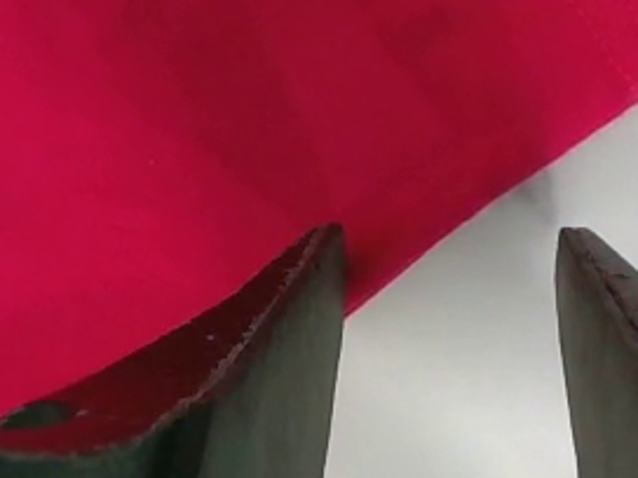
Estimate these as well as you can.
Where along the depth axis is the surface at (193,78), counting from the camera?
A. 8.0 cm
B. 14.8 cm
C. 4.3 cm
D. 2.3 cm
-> B
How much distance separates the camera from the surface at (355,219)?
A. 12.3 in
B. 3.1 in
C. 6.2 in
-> C
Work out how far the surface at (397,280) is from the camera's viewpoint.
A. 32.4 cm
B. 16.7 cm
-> B
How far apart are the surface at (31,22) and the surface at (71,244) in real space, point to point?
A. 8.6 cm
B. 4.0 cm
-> B
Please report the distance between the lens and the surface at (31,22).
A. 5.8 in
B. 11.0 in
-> A
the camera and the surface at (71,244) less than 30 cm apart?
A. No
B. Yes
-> B
